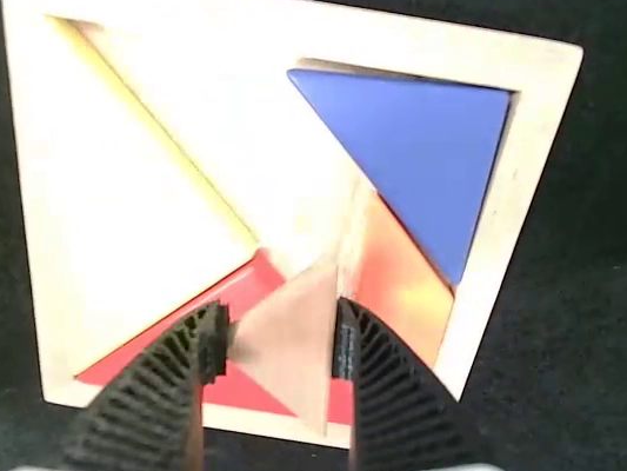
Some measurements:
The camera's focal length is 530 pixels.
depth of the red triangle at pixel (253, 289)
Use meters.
0.155m
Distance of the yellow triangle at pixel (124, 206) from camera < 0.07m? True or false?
false
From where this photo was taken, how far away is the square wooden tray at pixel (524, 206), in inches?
5.6in
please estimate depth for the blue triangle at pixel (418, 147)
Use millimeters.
135mm
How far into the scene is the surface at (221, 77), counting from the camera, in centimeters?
13.1cm
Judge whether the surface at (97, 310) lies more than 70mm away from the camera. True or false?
true
